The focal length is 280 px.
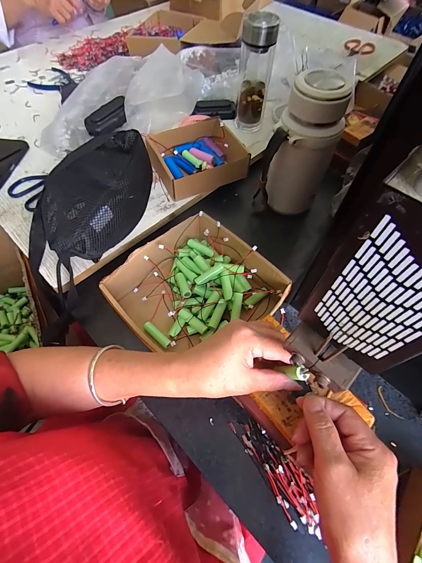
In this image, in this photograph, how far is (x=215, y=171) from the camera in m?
0.510

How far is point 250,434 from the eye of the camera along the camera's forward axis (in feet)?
1.160

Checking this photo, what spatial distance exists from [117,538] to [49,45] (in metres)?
1.218

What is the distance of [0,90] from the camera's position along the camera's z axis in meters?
0.729

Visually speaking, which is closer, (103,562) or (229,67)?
(103,562)

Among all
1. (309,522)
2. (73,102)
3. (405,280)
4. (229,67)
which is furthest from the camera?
(229,67)

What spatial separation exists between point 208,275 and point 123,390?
0.686ft

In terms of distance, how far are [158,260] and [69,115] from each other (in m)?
0.389

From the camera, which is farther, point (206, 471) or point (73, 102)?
point (73, 102)

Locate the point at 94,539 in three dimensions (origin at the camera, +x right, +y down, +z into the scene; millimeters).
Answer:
(-78, 172, 186)

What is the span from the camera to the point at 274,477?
0.329 m

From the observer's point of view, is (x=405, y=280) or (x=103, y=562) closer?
(x=405, y=280)

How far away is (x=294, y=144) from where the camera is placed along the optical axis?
41.7 cm

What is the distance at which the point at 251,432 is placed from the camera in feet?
1.165

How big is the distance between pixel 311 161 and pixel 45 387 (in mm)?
463

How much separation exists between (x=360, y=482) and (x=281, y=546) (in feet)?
0.617

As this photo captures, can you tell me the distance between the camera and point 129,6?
1.030 metres

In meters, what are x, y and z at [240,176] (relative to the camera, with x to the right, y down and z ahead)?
(0.057, -0.204, 0.539)

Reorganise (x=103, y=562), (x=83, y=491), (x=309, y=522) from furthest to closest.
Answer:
(x=309, y=522) → (x=83, y=491) → (x=103, y=562)

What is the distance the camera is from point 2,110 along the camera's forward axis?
2.285 feet

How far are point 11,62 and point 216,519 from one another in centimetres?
119.6

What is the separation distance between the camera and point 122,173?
446mm

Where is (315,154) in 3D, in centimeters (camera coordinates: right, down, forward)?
(16.0, -19.3, 42.6)
